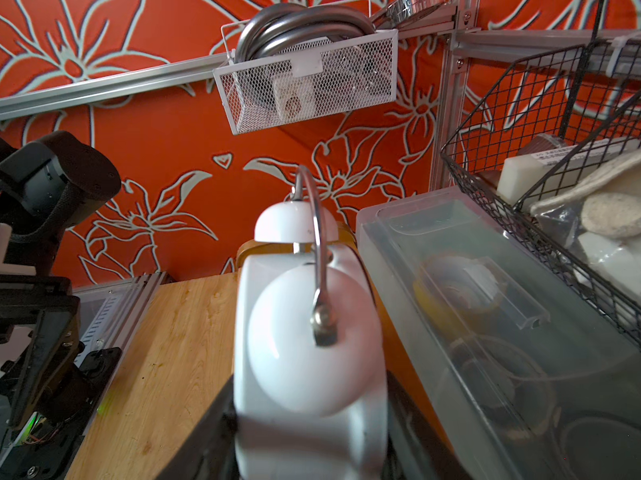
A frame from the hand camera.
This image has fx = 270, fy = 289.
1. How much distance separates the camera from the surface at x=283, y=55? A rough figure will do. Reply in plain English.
I'd estimate 0.35 m.
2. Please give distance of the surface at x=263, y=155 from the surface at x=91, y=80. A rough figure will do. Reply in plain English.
About 0.33 m.
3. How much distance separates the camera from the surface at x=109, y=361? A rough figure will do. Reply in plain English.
It's about 0.52 m away.
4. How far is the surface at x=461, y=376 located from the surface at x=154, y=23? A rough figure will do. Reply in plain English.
Somewhere around 0.64 m.
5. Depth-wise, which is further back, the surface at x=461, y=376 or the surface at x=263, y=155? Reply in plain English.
The surface at x=263, y=155 lies farther out.
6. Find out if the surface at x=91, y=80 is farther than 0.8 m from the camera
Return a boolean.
False
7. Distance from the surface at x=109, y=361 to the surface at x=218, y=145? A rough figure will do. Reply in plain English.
About 0.46 m, straight-line.
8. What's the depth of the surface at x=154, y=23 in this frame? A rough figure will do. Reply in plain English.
Estimated at 0.44 m.
